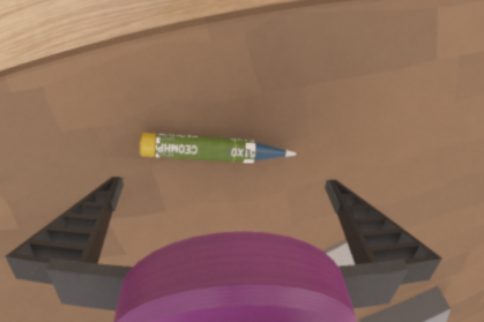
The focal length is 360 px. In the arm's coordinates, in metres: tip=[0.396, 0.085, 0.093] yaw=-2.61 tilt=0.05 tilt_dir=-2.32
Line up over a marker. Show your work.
Marker: at (207, 148)
Where the gripper would land: (220, 146)
Offset right in the image ≈ -0.007 m
Offset up in the image ≈ 0.000 m
Image right, in the arm's axes = (cos(yaw), sin(yaw)) = (cos(-2.61), sin(-2.61)) = (-0.862, -0.507)
Image up, in the arm's axes = (-sin(yaw), cos(yaw)) = (0.507, -0.862)
Move = offset right × image right + offset up × image up = -0.007 × (-0.862, -0.507) + 0.000 × (0.507, -0.862) = (0.006, 0.004) m
New position = tip + move = (0.396, 0.085) + (0.006, 0.004) = (0.402, 0.089) m
Distance to move = √(0.006² + 0.004²) = 0.007 m
Already lined up (within 0.02 m)? 0.007 < 0.02, so yes
